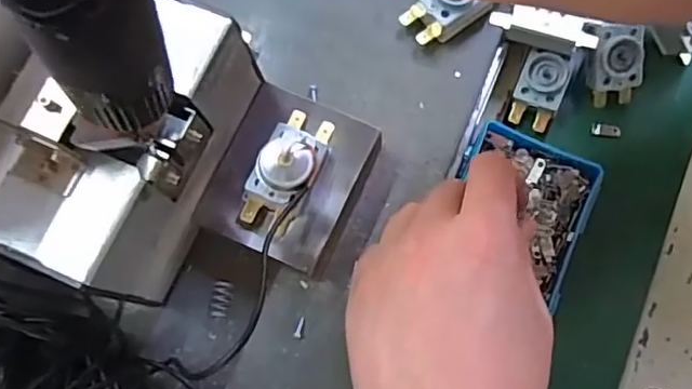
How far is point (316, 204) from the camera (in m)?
0.292
